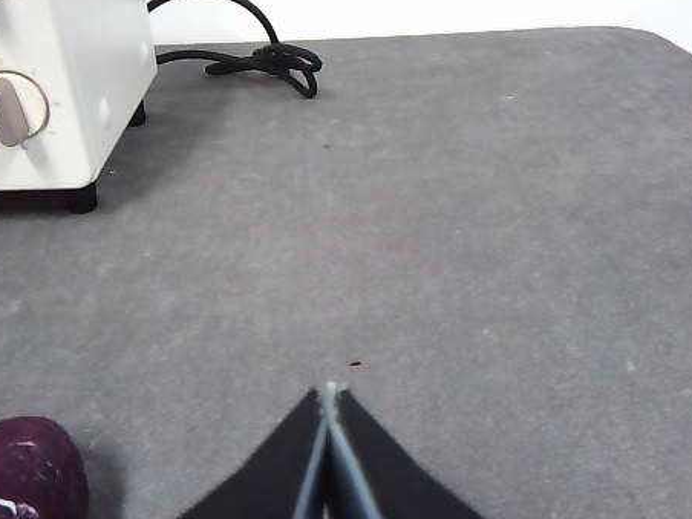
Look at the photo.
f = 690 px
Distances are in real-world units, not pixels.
Q: Say how far point x=303, y=159 is from point x=8, y=202.
A: Around 7.8 inches.
Q: Is the gap between the camera and point x=8, y=202 smaller than 30 inches? Answer yes or no.
A: Yes.
Q: am i right that point x=204, y=479 is further from camera than point x=242, y=248
Answer yes or no.
A: No.
Q: Depth-wise, which is further back, point x=2, y=187 or point x=303, y=159?
A: Point x=303, y=159.
Q: Please tell me the depth of point x=118, y=155 as seen from the camera.
A: Around 19.9 inches.
Q: Depth of point x=608, y=164 from the viewer?
A: Around 19.1 inches.
